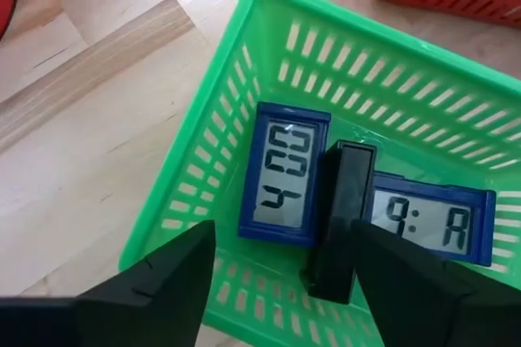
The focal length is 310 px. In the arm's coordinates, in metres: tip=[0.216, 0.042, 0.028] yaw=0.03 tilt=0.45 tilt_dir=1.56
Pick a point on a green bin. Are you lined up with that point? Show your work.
Green bin: pixel (235, 88)
Spot straight below the gripper: (279, 227)
Error right in the image ≈ -0.017 m
Error up in the image ≈ 0.054 m
Image right, in the arm's axes = (cos(yaw), sin(yaw)) = (cos(0.03), sin(0.03)) = (1.000, 0.030)
Image up, in the arm's axes = (-sin(yaw), cos(yaw)) = (-0.030, 1.000)
Move = error right × image right + error up × image up = -0.017 × (1.000, 0.030) + 0.054 × (-0.030, 1.000) = (-0.019, 0.053) m
Goal = tip + move = (0.216, 0.042) + (-0.019, 0.053) = (0.197, 0.095) m
Distance to move = √((-0.019)² + 0.053²) = 0.056 m
Lined up (within 0.02 m)? 0.056 ≥ 0.02, so no
